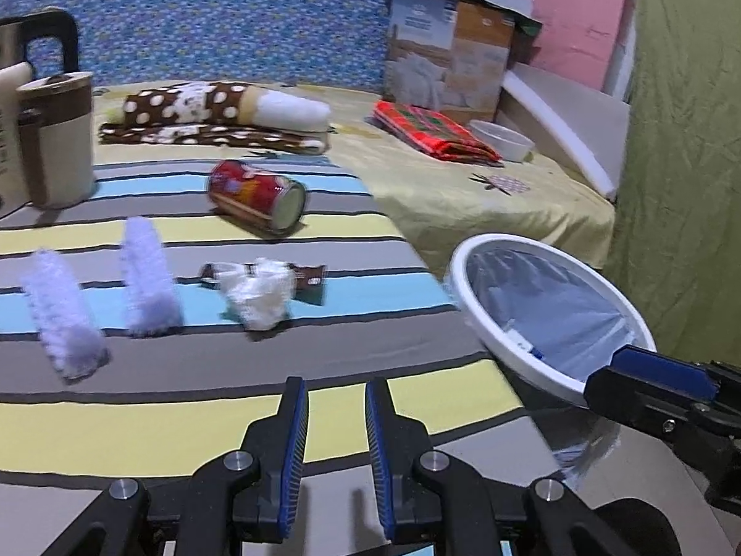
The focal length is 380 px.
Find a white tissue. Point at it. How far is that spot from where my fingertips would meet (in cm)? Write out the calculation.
Where the fingertips would meet: at (339, 388), depth ≈ 13.1 cm
White tissue: at (257, 298), depth ≈ 22.0 cm
Forward = object depth − fingertip depth = 22.0 − 13.1 = 8.9 cm
Right of the fingertips ≈ -4.9 cm
Down from the fingertips ≈ -2.9 cm
Straight-line distance = √(forward² + right² + down²) = √(8.9² + (-4.9)² + (-2.9)²) = 10.6 cm
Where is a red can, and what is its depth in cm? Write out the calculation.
Location: (267, 200)
Opposite edges: (244, 221), (266, 170)
Apparent size = √((266 − 244)² + (221 − 170)²) = 56 px
Actual size ≈ 4.8 cm
Distance = focal length × actual size ÷ apparent size = 380 × 4.8 ÷ 56 = 32.6 cm
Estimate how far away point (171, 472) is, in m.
0.152
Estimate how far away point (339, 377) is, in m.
0.220
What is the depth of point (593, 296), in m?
0.382
